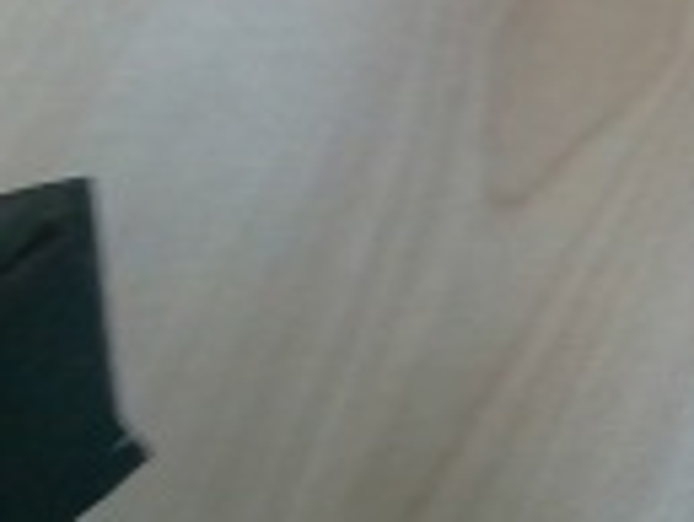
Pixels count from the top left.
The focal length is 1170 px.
- Need depth of point (x=567, y=51) from the camera.
- Approx. 5.9 inches
- Need depth of point (x=637, y=513) from the camera.
- Approx. 5.0 inches
- Need depth of point (x=637, y=158) from the camera.
- Approx. 5.7 inches
- Need depth of point (x=637, y=234) from the camera.
- Approx. 5.5 inches
- Need depth of point (x=589, y=45) from the camera.
- Approx. 5.9 inches
